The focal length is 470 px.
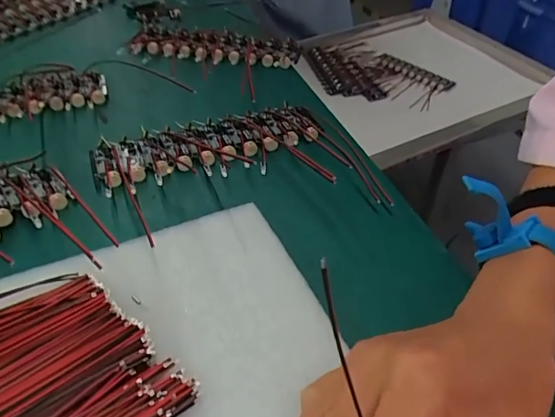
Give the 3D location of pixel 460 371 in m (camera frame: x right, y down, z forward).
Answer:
(0.060, 0.053, 0.154)

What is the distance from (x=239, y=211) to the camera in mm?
283

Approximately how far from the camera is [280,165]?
329 mm

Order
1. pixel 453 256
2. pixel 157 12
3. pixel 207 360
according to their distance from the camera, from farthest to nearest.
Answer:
pixel 157 12 > pixel 453 256 > pixel 207 360

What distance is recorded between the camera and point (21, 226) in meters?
0.284

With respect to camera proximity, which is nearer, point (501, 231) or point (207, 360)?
point (207, 360)

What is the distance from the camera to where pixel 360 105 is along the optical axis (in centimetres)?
88.0

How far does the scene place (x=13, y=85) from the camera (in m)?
0.390

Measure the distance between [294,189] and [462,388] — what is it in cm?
17.9

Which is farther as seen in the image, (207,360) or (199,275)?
(199,275)

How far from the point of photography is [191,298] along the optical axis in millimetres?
237

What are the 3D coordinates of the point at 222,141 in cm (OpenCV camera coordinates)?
(-3.9, -4.8, 34.1)

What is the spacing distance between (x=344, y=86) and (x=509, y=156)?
0.330 meters

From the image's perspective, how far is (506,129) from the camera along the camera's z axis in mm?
830

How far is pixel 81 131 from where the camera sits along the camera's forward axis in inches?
13.99

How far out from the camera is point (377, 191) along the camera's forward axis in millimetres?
297

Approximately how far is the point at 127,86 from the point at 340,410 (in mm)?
319

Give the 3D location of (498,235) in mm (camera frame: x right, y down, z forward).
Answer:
(115, 14, 246)

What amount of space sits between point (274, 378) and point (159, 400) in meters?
0.049

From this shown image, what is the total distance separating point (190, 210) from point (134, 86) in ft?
0.493

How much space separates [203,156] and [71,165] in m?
0.090

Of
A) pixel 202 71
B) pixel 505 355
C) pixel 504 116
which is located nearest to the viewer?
pixel 505 355

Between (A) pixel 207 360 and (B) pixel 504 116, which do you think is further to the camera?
(B) pixel 504 116
